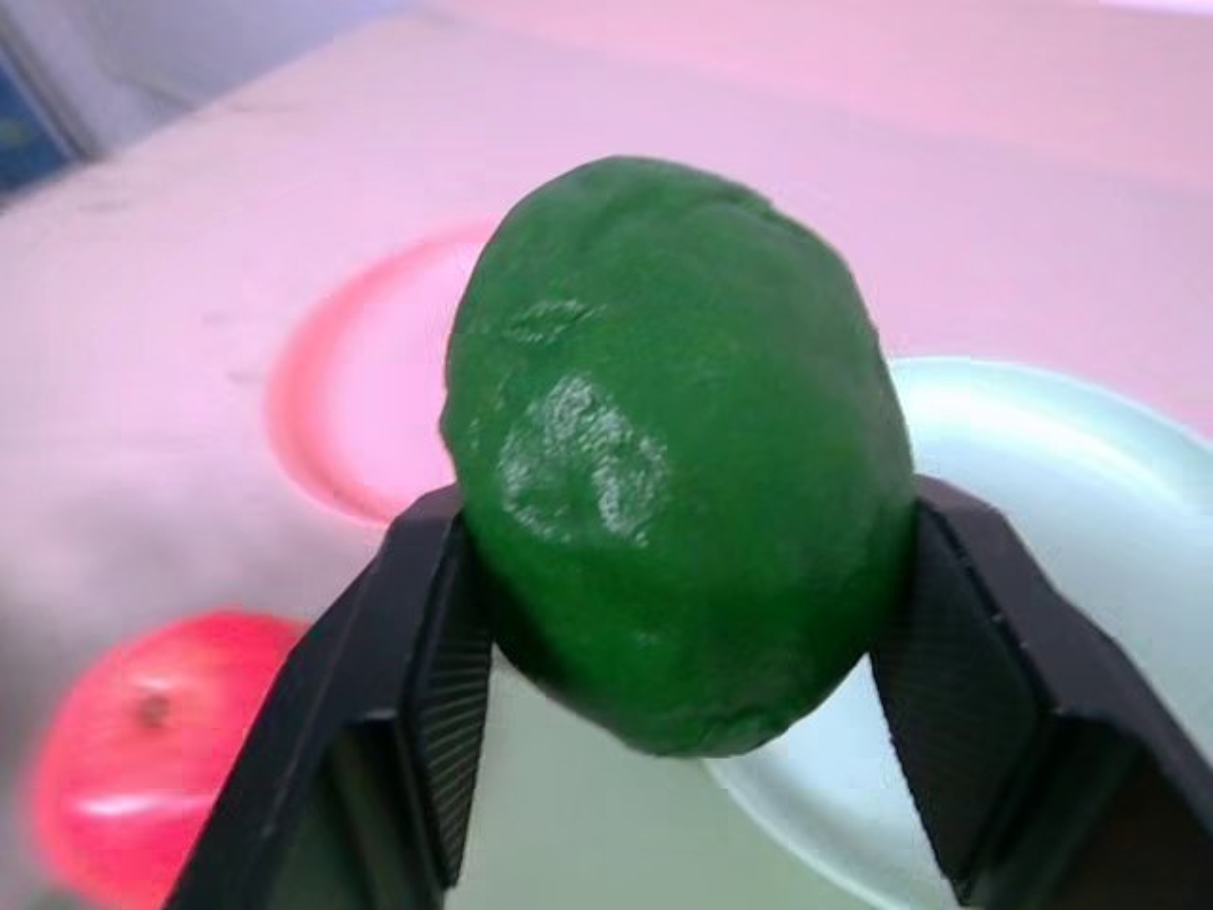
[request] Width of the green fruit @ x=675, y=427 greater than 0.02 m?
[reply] Yep
